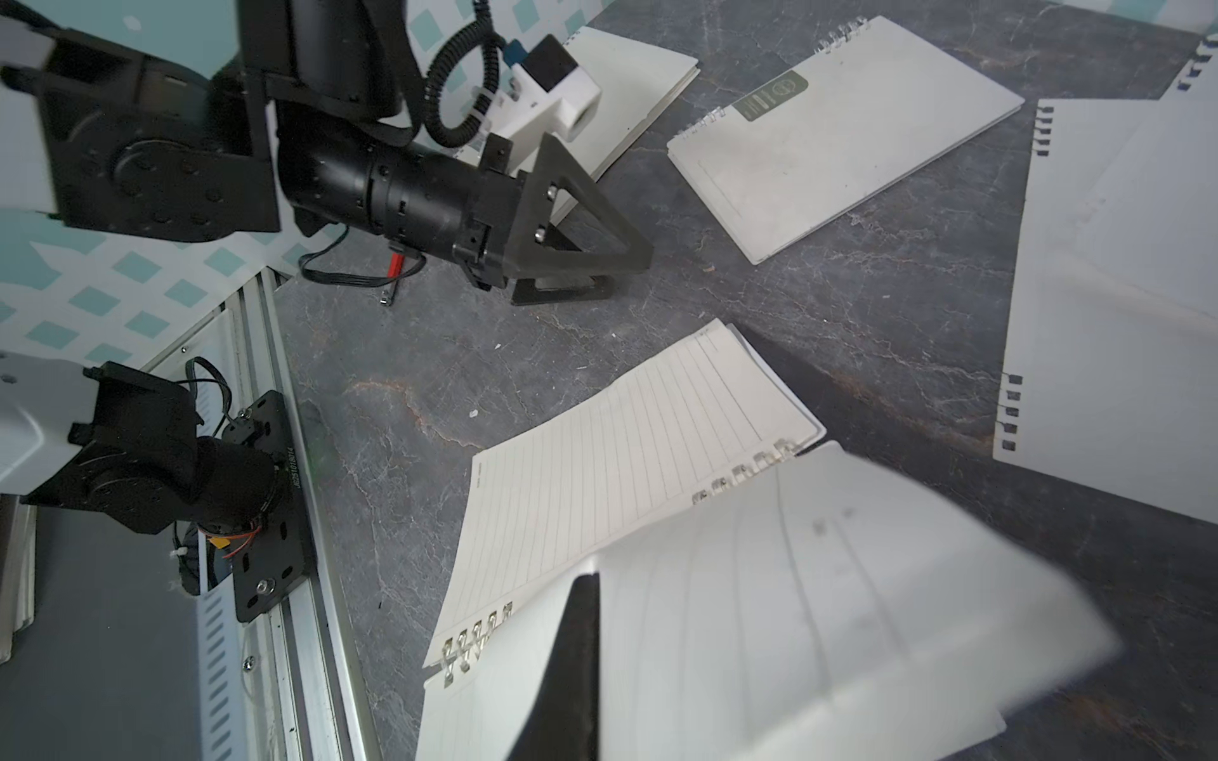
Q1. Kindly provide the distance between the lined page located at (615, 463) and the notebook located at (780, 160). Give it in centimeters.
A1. ~27.5 centimeters

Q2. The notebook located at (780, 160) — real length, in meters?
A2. Around 0.232 meters, longest side.

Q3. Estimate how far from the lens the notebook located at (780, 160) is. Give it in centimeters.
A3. It's 36.1 centimeters away.

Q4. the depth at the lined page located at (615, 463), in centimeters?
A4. Around 29.7 centimeters.

